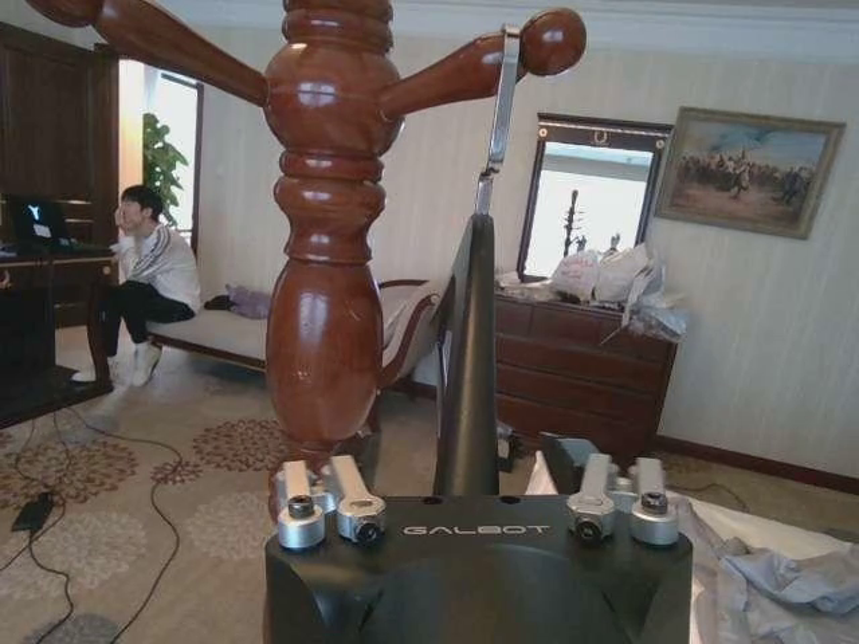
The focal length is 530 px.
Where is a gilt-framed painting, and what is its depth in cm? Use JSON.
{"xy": [741, 171], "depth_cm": 290.5}
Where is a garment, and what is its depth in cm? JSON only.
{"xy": [159, 260], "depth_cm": 308.1}
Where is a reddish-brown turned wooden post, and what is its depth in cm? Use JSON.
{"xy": [332, 94], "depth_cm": 29.6}
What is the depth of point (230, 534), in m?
1.97
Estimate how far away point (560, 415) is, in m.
2.95
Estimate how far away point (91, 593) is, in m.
1.61
